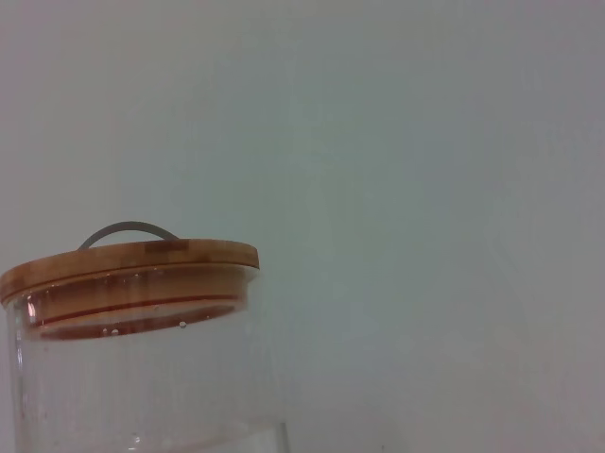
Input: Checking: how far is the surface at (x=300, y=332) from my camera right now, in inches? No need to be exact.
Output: about 21 inches
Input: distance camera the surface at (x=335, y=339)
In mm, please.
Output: about 538 millimeters
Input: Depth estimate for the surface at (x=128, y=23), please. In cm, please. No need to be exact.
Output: about 60 centimeters
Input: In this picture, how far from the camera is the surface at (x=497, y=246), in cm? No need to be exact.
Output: about 52 centimeters
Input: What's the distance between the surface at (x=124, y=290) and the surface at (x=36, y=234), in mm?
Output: about 362 millimeters
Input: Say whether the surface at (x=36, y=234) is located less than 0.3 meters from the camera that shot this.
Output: no
